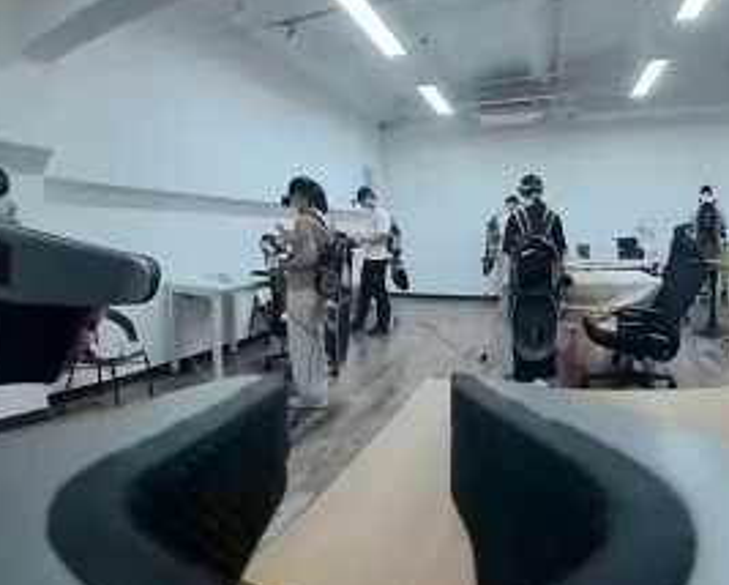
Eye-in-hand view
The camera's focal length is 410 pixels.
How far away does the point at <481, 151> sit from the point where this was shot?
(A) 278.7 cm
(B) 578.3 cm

B

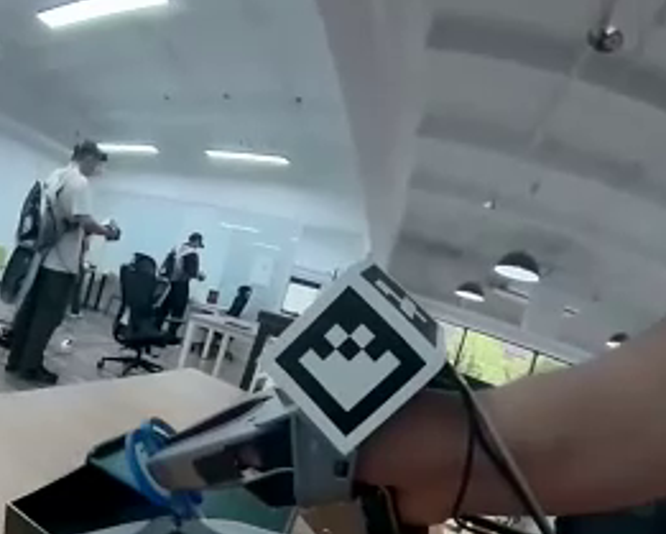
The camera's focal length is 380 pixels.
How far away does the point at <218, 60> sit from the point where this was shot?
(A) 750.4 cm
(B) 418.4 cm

B

